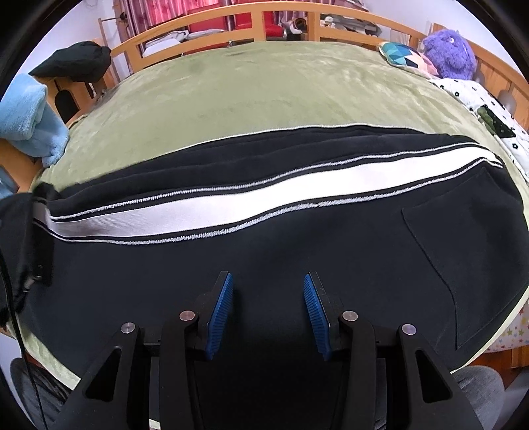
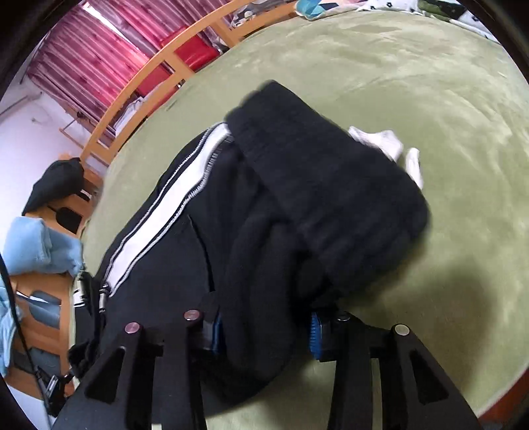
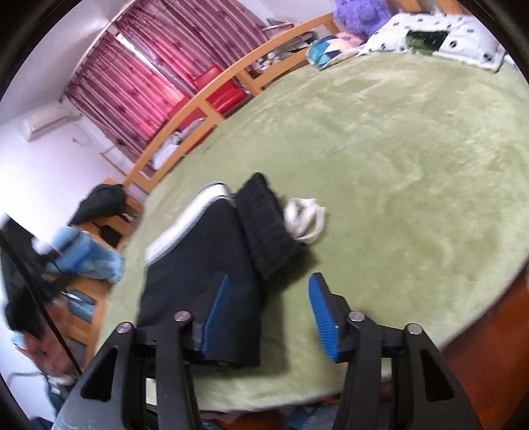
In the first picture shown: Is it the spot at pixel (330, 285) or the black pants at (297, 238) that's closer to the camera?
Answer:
The spot at pixel (330, 285)
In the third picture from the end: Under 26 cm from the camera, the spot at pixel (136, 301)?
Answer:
Yes
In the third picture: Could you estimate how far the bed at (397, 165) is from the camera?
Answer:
21.7 cm
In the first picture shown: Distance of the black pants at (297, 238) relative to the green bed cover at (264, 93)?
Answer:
34.1 cm
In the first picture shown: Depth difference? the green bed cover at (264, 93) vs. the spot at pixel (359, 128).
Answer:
14.2 cm
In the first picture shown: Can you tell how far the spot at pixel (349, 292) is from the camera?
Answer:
13.2 cm
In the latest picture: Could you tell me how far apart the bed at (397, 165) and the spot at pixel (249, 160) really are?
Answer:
38.8 cm
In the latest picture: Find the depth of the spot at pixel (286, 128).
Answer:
50.6 cm
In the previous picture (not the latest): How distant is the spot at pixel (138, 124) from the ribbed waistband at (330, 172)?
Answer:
119.1 cm
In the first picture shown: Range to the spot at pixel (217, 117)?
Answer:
31.2 cm
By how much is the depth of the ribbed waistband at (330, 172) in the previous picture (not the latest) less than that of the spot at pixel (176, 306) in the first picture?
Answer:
4.8 cm
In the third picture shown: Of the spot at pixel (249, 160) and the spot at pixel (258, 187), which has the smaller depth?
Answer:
The spot at pixel (258, 187)
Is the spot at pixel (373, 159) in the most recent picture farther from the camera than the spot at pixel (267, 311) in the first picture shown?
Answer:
Yes
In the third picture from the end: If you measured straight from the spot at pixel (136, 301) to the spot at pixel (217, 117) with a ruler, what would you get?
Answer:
30.6 cm
